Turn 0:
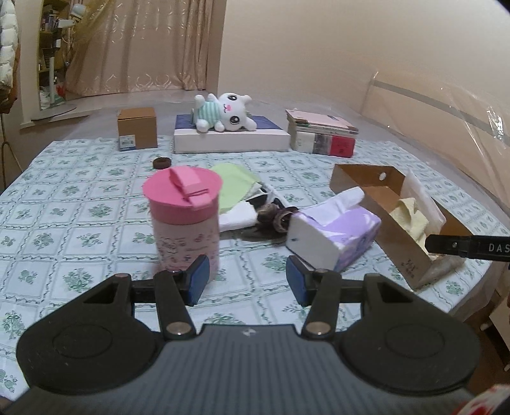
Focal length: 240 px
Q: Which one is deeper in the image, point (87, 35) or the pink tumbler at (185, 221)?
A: point (87, 35)
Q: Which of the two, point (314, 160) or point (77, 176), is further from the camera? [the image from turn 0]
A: point (314, 160)
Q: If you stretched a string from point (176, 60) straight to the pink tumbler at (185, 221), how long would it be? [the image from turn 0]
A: about 2.111 metres
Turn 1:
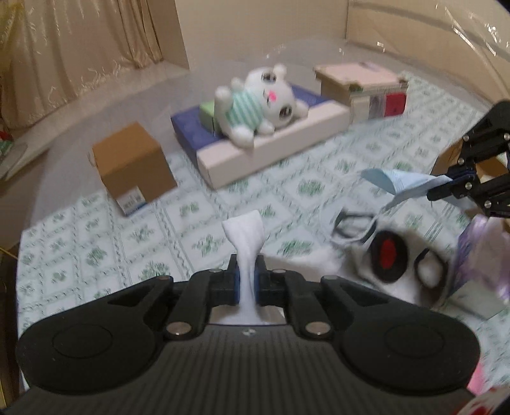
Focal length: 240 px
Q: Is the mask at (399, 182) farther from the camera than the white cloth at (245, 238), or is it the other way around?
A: the mask
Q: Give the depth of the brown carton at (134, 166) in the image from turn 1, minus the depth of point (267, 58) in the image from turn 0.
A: -0.987 metres
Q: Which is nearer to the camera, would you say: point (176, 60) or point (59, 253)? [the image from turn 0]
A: point (59, 253)
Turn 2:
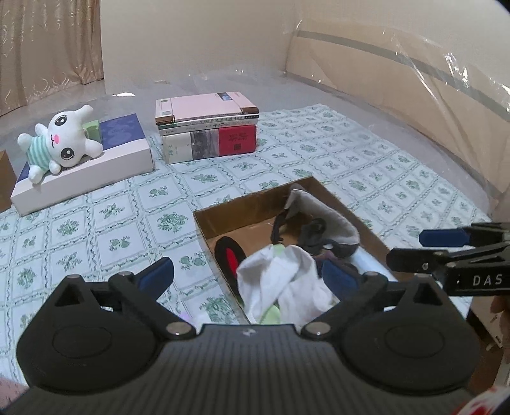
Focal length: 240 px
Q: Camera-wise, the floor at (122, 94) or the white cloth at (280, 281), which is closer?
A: the white cloth
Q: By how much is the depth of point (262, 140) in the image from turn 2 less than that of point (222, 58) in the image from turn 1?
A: 0.477 metres
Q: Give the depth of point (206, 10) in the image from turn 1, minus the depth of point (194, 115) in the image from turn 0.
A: 0.219 metres
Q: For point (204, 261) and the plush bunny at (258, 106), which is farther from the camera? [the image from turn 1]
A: the plush bunny at (258, 106)
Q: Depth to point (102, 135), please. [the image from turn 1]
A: about 0.681 metres
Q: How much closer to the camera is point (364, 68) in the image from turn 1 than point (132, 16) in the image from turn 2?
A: 0.255 metres
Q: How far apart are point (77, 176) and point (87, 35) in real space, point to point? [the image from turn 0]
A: about 1.506 metres
